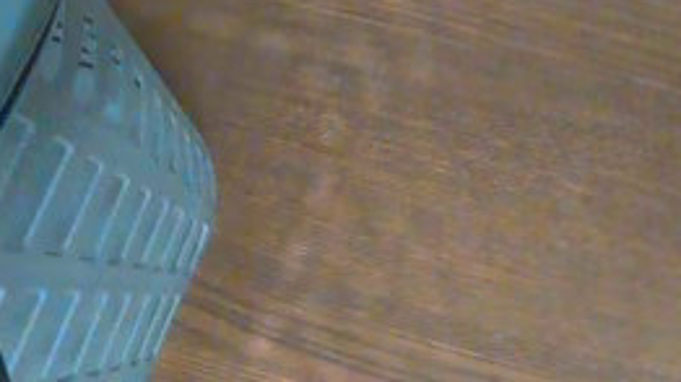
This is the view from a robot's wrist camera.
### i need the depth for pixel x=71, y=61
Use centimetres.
21.0

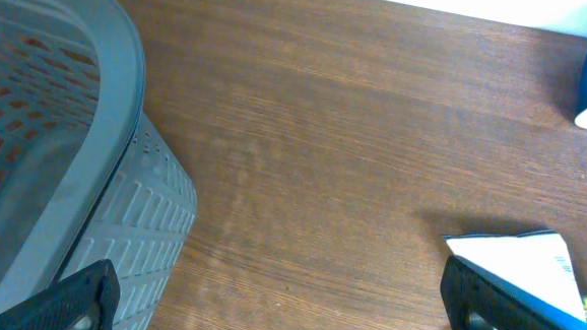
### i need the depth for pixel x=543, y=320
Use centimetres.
6.4

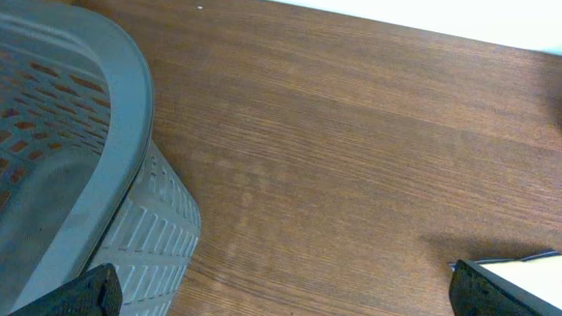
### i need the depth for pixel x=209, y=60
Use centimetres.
51.0

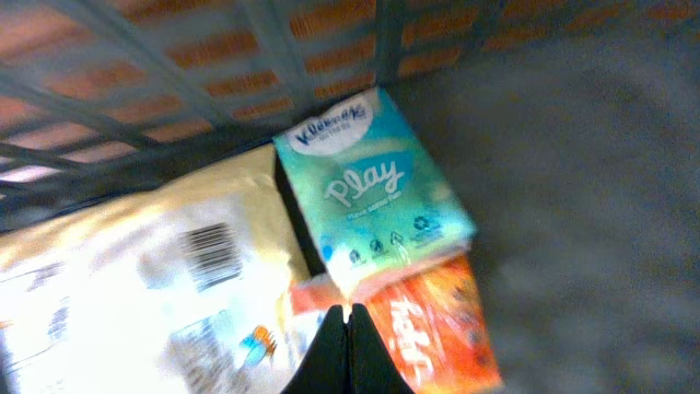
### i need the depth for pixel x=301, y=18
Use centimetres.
10.2

